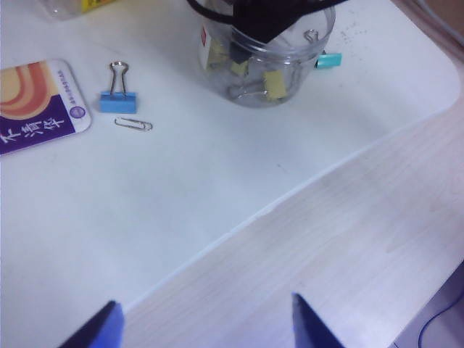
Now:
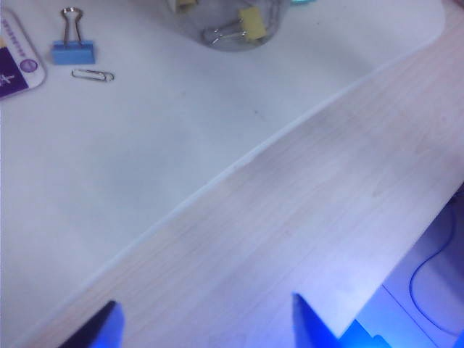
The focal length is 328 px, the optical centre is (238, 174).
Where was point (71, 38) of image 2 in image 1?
[117, 89]
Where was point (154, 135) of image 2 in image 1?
[184, 181]
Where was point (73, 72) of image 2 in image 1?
[116, 120]
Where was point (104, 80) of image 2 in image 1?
[143, 129]
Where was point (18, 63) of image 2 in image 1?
[68, 109]
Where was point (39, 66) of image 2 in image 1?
[86, 113]
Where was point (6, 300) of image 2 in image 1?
[35, 331]
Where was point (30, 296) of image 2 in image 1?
[57, 330]
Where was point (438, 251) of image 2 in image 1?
[450, 308]
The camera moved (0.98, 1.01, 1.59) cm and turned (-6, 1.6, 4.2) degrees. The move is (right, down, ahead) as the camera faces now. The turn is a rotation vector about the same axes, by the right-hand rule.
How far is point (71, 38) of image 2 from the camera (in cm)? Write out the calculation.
Match in image 1: (117, 89)
Lens distortion: small
Without the rotation = (117, 89) rotated by (6, -1.6, -4.2) degrees = (95, 60)
Shift in x = 95 - 71 = 24 px
Pixels from centre = 95 - 238 = -143 px
Depth = (focal length * move right - pixels from centre * move ahead) / shift = (328 * 0.98 - (-143) * 1.59) / 24 = (321.44 - (-227.37)) / 24 = 548.81 / 24 = 22.9 cm
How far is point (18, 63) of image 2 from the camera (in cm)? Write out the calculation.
Match in image 1: (68, 109)
Lens distortion: small
Without the rotation = (68, 109) rotated by (6, -1.6, -4.2) degrees = (46, 85)
Shift in x = 46 - 18 = 28 px
Pixels from centre = 46 - 238 = -192 px
Depth = (focal length * move right - pixels from centre * move ahead) / shift = (328 * 0.98 - (-192) * 1.59) / 28 = (321.44 - (-305.28)) / 28 = 626.72 / 28 = 22.4 cm
